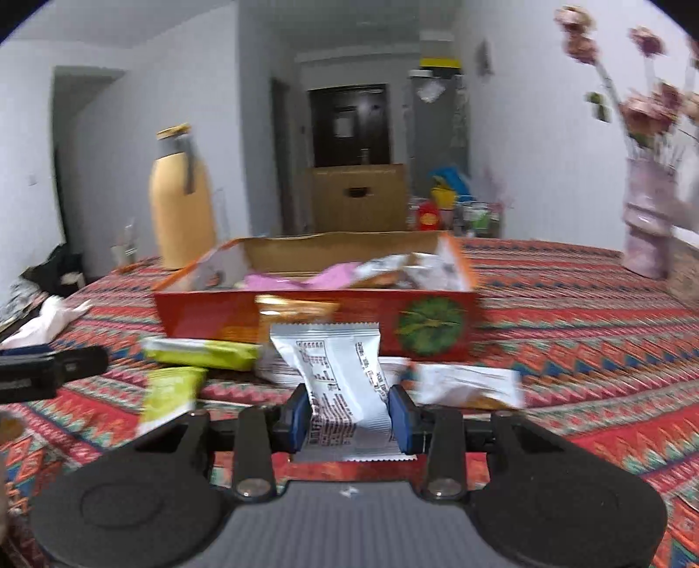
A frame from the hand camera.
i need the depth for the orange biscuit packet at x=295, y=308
25.9 centimetres
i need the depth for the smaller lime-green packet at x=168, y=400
22.3 centimetres
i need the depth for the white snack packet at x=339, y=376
13.5 centimetres
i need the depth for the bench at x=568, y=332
30.7 centimetres
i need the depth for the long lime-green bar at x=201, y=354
26.9 centimetres
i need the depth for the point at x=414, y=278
30.5 centimetres
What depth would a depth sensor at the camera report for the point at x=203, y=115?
229.8 centimetres
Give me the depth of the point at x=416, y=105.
249.0 centimetres
